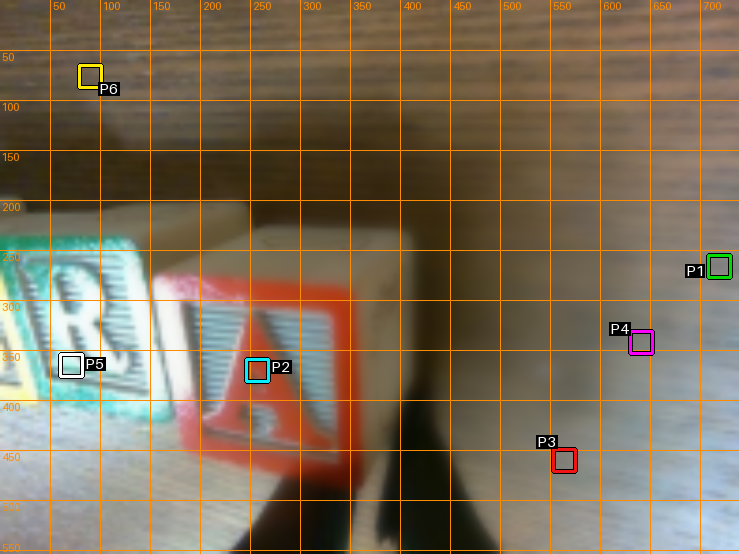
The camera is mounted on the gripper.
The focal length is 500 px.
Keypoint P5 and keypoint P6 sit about 0.06 m from each other.
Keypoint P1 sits 0.08 m from the camera.
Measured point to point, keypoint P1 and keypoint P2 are 0.07 m apart.
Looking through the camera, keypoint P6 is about 0.10 m away.
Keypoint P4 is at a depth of 0.08 m.
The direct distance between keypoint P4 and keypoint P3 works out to 0.03 m.
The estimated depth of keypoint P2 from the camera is 0.07 m.
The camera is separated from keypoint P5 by 0.08 m.
